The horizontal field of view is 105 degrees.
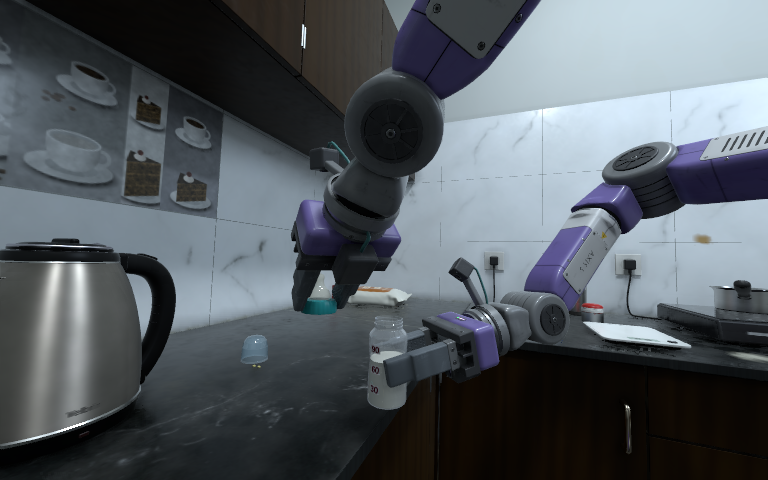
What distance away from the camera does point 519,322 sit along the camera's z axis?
0.380 m

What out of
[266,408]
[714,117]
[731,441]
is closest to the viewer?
[266,408]

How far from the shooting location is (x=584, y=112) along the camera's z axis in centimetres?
128.0

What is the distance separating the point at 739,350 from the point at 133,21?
1.462 metres

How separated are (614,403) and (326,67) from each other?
1057 mm

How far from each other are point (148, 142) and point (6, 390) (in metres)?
0.568

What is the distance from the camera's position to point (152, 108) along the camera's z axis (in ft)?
2.197

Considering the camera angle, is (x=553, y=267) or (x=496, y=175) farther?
(x=496, y=175)

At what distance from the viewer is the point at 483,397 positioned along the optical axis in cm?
77.3

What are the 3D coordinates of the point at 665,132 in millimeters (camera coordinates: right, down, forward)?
(1111, -424, 1172)

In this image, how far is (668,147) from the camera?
0.438m

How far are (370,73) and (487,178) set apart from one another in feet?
2.363

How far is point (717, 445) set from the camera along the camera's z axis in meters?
0.605

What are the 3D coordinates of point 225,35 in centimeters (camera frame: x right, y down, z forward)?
(-29.6, -38.2, 55.5)

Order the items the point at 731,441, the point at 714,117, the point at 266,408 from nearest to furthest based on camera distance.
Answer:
1. the point at 266,408
2. the point at 731,441
3. the point at 714,117

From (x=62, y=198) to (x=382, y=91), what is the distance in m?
0.674

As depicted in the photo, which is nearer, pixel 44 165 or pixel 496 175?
pixel 44 165

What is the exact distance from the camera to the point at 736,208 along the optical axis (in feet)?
3.545

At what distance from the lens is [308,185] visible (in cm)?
121.0

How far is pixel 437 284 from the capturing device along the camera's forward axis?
57.47 inches

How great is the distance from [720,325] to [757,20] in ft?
3.951

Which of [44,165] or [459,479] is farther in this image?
[459,479]

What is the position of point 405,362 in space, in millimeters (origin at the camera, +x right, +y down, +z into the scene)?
(23, 134, 324)
